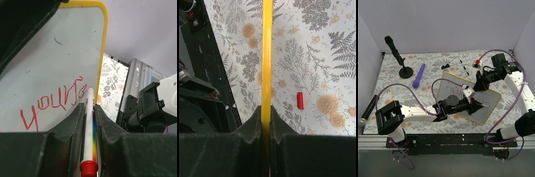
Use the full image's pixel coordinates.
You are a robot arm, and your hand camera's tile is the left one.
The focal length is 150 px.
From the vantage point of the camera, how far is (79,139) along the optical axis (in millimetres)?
84

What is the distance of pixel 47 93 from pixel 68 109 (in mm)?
52

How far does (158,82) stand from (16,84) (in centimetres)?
25.6

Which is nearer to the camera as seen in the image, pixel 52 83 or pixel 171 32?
pixel 52 83

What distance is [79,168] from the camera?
80mm

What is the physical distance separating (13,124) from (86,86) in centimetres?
10.5

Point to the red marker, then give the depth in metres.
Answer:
(88, 136), 0.094 metres

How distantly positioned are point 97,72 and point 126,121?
209mm

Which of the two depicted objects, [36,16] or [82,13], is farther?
[82,13]

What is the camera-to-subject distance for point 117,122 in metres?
0.38

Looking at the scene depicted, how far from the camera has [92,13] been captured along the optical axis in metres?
0.15

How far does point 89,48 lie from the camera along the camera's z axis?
0.17 meters

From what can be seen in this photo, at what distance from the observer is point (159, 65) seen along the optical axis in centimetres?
56.0

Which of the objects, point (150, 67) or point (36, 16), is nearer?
point (36, 16)

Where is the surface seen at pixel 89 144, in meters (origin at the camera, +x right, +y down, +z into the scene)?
(0.001, 0.034, 0.088)

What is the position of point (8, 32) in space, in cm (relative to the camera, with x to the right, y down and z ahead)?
(-4.8, -3.3, 8.7)

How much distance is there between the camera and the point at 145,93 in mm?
297

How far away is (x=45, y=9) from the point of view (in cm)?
8.9
